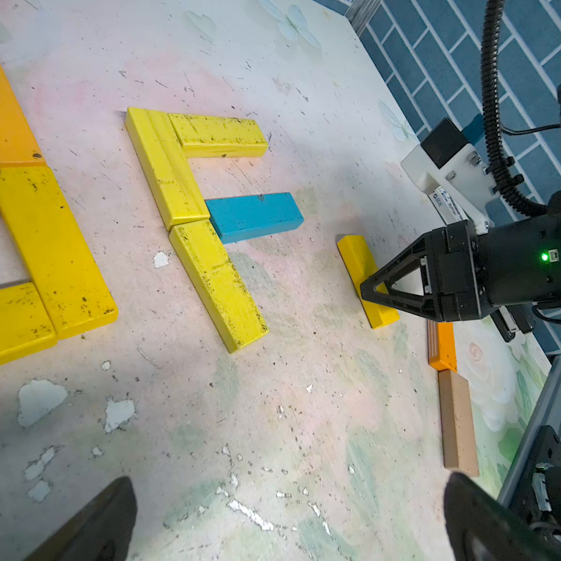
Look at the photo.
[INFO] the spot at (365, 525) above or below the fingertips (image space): below
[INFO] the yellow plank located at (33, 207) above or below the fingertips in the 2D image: above
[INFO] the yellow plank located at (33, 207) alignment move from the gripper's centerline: left 5.3 inches, up 2.1 inches
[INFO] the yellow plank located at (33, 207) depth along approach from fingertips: 4.2 inches
